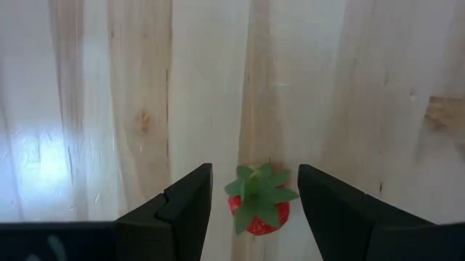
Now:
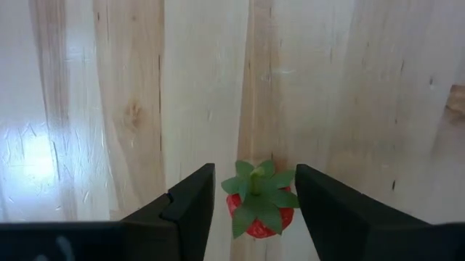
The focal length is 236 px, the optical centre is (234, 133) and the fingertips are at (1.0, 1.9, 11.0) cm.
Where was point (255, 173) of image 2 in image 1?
[254, 176]
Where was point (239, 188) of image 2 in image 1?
[240, 190]
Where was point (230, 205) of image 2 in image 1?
[232, 206]
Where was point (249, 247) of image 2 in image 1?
[249, 245]
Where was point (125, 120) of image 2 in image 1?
[135, 127]
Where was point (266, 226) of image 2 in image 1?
[264, 224]
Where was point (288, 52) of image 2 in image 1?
[284, 67]
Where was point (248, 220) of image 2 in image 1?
[248, 219]
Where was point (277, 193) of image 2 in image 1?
[275, 193]
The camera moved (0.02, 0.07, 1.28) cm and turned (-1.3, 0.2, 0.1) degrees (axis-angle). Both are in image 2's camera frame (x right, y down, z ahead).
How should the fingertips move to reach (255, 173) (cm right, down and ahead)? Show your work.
In image 1: (254, 176)
Lens distortion: small
Without the rotation = (254, 176) rotated by (1.3, -0.2, -0.1) degrees = (253, 170)
Parallax in y = 170 - 173 = -3 px, too small to triangulate
Depth ≈ 12.1 cm
Right of the camera = (x - centre x) × depth / focal length = (255 - 234) × 12.1 / 236 = 1.1 cm
Down from the camera = (y - centre y) × depth / focal length = (173 - 133) × 12.1 / 236 = 2.1 cm
From the fingertips = (right, down, depth) - fingertips = (1.1, 2.1, 12.1) - (1.0, 1.9, 11.0) = (0.1, 0.2, 1.1) cm
Would the fingertips close on that exact spot? maybe
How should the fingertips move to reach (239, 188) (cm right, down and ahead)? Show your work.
In image 1: (240, 190)
Lens distortion: small
Without the rotation = (240, 190) rotated by (1.3, -0.2, -0.1) degrees = (239, 184)
Parallax in y = 184 - 188 = -4 px, too small to triangulate
Depth ≈ 11.5 cm
Right of the camera = (x - centre x) × depth / focal length = (239 - 234) × 11.5 / 236 = 0.2 cm
Down from the camera = (y - centre y) × depth / focal length = (188 - 133) × 11.5 / 236 = 2.7 cm
From the fingertips = (right, down, depth) - fingertips = (0.2, 2.7, 11.5) - (1.0, 1.9, 11.0) = (-0.8, 0.8, 0.5) cm
Would the fingertips close on that exact spot? yes
